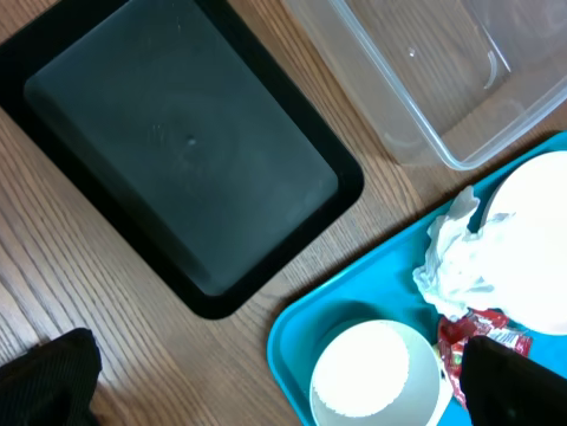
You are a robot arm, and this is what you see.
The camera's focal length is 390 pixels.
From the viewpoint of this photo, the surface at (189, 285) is 34.7 centimetres away.
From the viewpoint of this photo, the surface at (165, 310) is 34.5 centimetres away.
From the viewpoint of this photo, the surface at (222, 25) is 34.5 centimetres away.
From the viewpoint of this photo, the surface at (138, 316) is 34.1 centimetres away.
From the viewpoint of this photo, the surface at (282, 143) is 35.8 centimetres away.
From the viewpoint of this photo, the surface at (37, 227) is 32.5 centimetres away.
